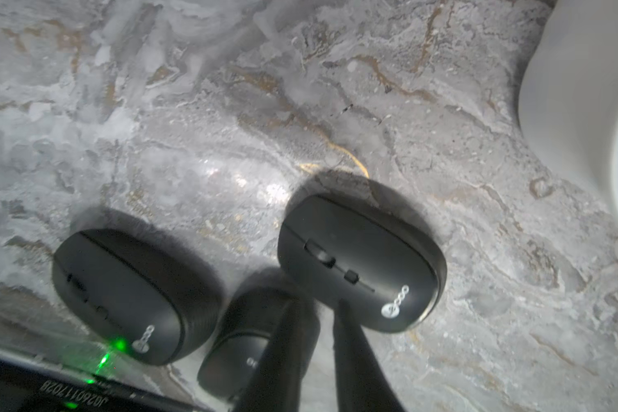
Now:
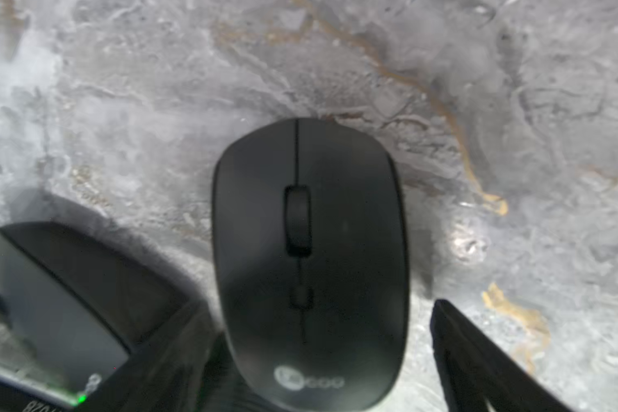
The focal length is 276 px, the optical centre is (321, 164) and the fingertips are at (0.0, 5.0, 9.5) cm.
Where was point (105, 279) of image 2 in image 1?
[152, 264]
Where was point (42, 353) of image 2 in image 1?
[113, 314]
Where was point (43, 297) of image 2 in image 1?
[114, 276]
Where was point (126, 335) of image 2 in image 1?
[173, 299]
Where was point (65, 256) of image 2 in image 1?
[125, 249]
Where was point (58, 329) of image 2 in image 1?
[127, 298]
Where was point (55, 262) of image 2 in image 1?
[121, 253]
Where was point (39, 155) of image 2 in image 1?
[107, 181]
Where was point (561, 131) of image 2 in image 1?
[415, 176]
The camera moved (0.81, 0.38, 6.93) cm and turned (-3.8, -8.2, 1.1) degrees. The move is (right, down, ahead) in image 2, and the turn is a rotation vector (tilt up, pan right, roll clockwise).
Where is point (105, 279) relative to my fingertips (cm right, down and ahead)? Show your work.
Same point in image 1: (152, 264)
Lens distortion: small
Corrected for the turn = (152, 264) rotated by (3.8, 8.2, -1.1) degrees = (207, 240)
Shift in x = 207 - 105 = 102 px
Pixels from centre = 207 - 321 = -114 px
Depth = (focal length * move right - pixels from centre * move ahead) / shift = (276 * 0.81 - (-114) * 6.93) / 102 = (223.56 - (-790.02)) / 102 = 1013.58 / 102 = 9.9 cm
Right of the camera ~ -7.8 cm
Down from the camera ~ 3.9 cm
From the fingertips = (right, down, depth) - fingertips = (-7.8, 3.9, 9.9) - (0.0, 5.0, 9.5) = (-7.8, -1.1, 0.4) cm
Between the fingers? no
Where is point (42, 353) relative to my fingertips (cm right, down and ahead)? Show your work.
Same point in image 1: (113, 314)
Lens distortion: small
Corrected for the turn = (113, 314) rotated by (3.8, 8.2, -1.1) degrees = (177, 283)
Shift in x = 177 - 42 = 135 px
Pixels from centre = 177 - 321 = -144 px
Depth = (focal length * move right - pixels from centre * move ahead) / shift = (276 * 0.81 - (-144) * 6.93) / 135 = (223.56 - (-997.92)) / 135 = 1221.48 / 135 = 9.0 cm
Right of the camera ~ -9.2 cm
Down from the camera ~ 5.8 cm
From the fingertips = (right, down, depth) - fingertips = (-9.2, 5.8, 9.0) - (0.0, 5.0, 9.5) = (-9.2, 0.8, -0.5) cm
Between the fingers? no
